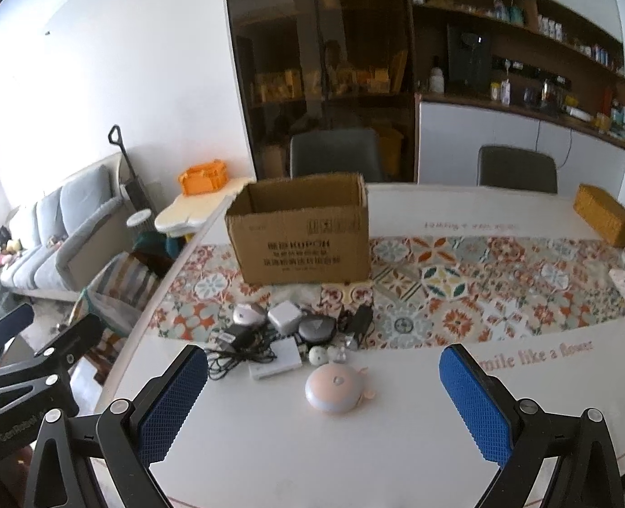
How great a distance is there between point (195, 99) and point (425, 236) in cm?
171.7

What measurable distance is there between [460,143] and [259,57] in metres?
1.065

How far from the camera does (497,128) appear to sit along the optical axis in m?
1.007

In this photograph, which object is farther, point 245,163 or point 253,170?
point 245,163

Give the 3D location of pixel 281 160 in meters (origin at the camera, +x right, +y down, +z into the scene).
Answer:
(-0.176, -0.518, 1.491)

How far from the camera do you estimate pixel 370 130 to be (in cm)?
107.1

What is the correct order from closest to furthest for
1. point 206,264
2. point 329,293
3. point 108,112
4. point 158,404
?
point 158,404, point 329,293, point 206,264, point 108,112

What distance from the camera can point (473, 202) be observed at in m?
0.709

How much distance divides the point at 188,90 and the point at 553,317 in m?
2.097

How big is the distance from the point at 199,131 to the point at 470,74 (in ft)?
5.727

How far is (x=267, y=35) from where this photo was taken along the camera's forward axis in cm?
105.1

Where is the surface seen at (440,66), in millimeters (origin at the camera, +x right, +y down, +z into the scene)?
(705, -1079, 1199)

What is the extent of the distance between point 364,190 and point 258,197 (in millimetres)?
236

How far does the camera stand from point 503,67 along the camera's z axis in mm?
1083

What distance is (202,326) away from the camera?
457mm

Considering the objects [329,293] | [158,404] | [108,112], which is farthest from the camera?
[108,112]

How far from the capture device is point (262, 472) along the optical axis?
9.98 inches

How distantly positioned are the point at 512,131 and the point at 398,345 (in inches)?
49.78

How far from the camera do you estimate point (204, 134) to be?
1.678 meters

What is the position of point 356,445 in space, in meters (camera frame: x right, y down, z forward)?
(0.050, 0.227, 0.273)

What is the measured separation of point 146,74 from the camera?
141.5 centimetres

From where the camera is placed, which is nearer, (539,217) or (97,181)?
(539,217)

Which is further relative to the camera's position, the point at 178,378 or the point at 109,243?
the point at 109,243
